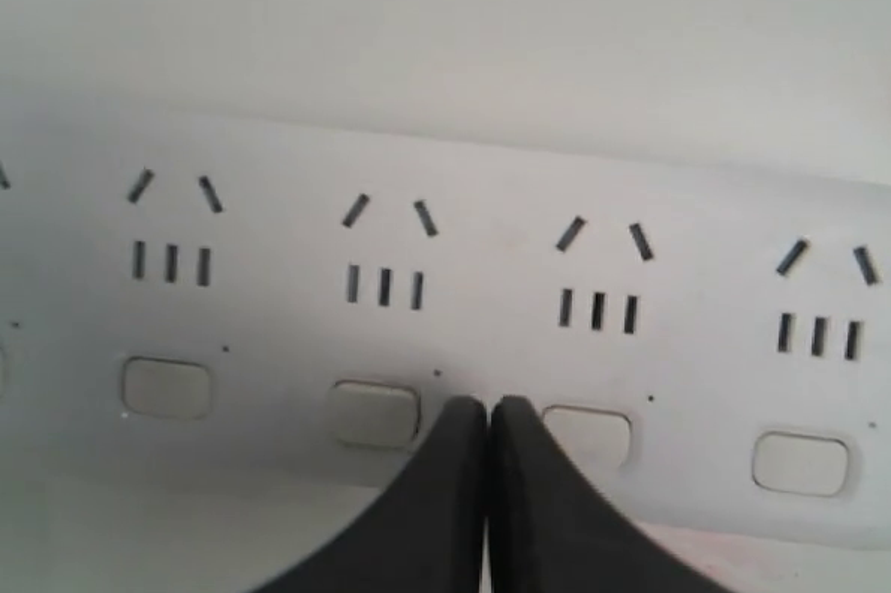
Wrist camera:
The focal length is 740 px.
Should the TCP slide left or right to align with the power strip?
Right

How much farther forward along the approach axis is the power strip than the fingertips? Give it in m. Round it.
0.03 m

